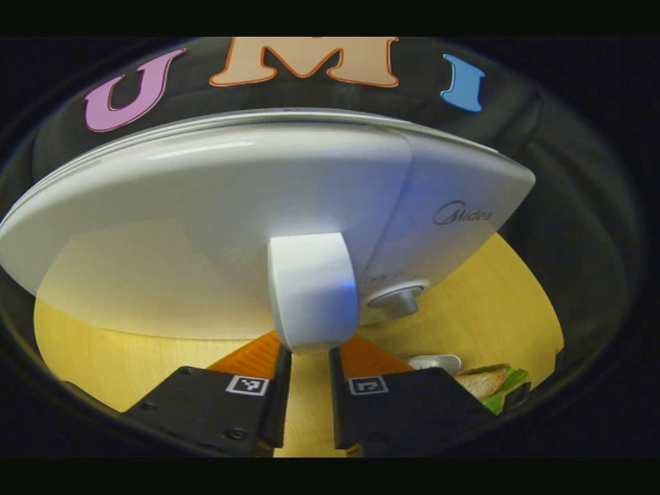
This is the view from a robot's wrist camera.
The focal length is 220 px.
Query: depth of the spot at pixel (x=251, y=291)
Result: Around 11 centimeters.
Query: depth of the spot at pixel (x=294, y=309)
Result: Around 7 centimeters.
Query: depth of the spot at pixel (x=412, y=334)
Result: Around 24 centimeters.
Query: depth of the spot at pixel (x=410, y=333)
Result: Around 25 centimeters.
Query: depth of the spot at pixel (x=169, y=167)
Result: Around 5 centimeters.
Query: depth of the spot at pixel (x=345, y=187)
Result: Around 7 centimeters.
